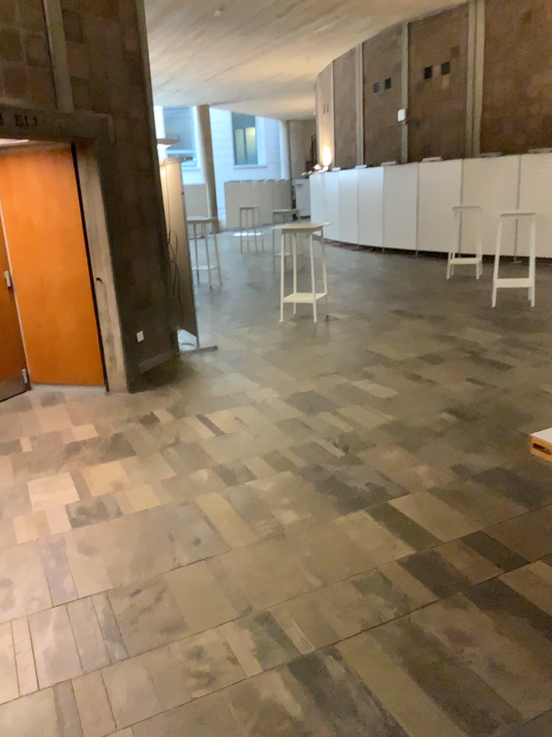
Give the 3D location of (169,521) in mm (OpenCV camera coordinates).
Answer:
(-545, 832, 3184)

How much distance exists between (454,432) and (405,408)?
1.69 feet

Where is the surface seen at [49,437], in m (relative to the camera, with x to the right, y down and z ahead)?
(-1.63, 0.56, 4.43)

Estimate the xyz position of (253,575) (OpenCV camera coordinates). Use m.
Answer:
(-0.10, 0.95, 2.70)

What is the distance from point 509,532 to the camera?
2.90m

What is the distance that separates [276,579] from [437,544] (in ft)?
2.55

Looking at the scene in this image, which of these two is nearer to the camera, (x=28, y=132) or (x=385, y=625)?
(x=385, y=625)

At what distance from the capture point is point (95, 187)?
4766 millimetres

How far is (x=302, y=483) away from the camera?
352 cm

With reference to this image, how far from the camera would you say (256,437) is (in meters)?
4.19

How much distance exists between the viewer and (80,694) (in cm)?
212

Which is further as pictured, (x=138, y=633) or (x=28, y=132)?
(x=28, y=132)

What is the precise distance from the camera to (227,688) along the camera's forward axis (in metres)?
2.11

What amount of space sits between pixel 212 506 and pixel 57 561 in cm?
82

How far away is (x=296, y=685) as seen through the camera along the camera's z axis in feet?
6.90

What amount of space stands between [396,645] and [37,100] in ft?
14.0

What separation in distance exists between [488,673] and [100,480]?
241 centimetres

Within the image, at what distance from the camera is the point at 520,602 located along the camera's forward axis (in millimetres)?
2447

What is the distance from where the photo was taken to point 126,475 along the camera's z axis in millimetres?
3742

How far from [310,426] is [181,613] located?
6.64ft
